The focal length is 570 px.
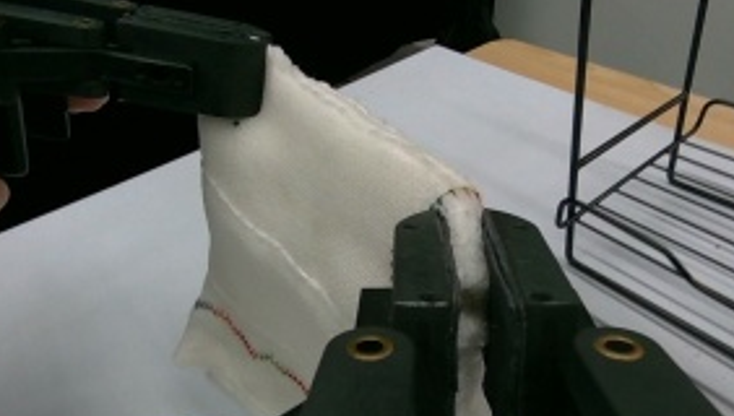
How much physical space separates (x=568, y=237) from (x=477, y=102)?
0.211 metres

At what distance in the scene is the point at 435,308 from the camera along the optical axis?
0.074m

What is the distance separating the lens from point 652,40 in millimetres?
1396

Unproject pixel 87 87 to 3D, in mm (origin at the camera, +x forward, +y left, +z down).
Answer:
(157, 74, -32)

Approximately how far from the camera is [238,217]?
0.582 ft

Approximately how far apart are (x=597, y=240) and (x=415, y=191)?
239 mm

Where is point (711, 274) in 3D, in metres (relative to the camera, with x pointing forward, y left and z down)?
(0.290, -0.187, 0.036)

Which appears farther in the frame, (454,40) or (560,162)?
(454,40)

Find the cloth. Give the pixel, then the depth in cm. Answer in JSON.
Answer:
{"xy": [308, 232], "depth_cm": 16.0}

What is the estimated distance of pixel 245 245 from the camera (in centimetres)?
17.7

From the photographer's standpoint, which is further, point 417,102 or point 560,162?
point 417,102

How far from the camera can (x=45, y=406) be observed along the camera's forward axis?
0.951 feet

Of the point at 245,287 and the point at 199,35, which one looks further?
the point at 245,287

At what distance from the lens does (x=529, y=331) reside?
0.241 ft

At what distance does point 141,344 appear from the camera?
0.314 metres

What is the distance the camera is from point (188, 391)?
0.284 metres

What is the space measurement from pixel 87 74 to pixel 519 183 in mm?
287
